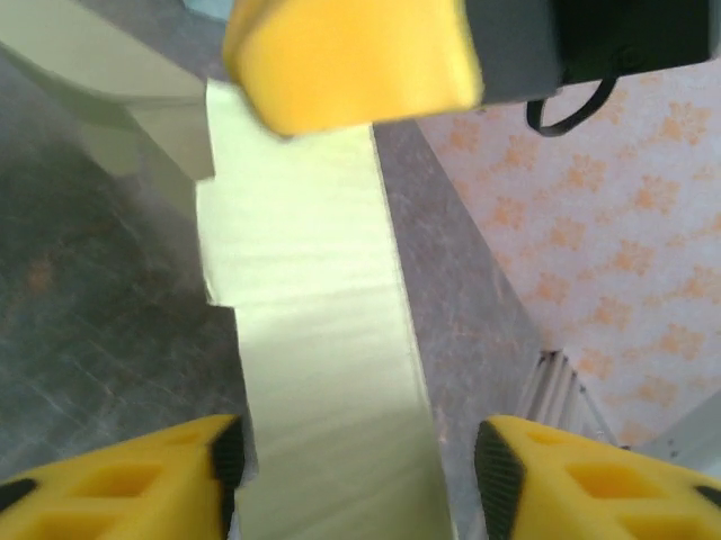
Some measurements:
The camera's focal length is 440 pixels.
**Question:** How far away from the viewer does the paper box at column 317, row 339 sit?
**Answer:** Estimated at 3.1 in.

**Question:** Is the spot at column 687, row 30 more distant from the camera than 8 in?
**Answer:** no

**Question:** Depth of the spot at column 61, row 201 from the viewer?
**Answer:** 10.4 in, roughly.

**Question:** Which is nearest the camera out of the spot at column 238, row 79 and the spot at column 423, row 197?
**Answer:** I'd say the spot at column 238, row 79.

